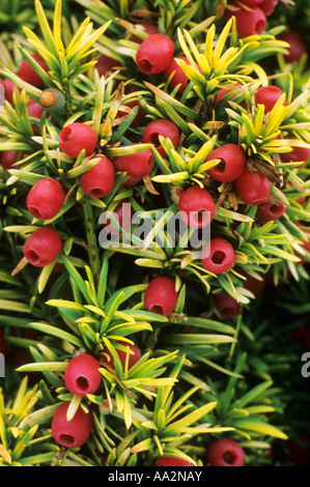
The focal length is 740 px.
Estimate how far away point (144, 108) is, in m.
0.184
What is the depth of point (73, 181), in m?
0.176
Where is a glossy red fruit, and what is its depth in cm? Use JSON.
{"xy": [71, 427], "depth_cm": 17.4}
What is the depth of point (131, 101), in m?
0.181
